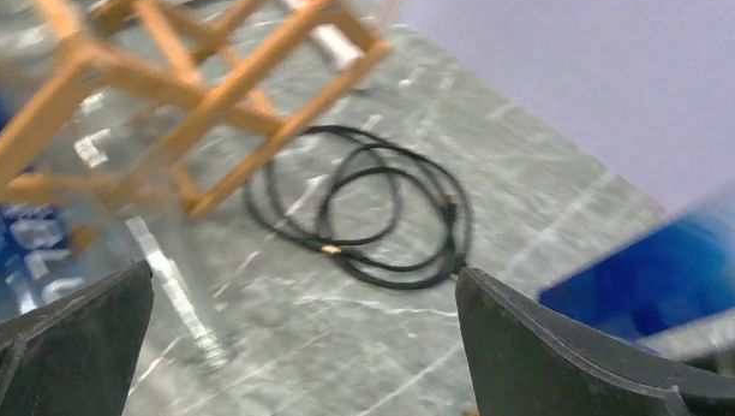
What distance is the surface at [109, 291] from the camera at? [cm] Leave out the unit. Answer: 11.7
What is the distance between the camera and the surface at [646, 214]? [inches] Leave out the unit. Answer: 26.4
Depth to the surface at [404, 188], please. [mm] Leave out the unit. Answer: 569
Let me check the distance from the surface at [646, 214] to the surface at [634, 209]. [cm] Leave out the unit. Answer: 1.7
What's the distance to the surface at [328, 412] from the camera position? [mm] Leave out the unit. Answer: 433
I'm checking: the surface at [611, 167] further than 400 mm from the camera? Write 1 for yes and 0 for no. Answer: 1
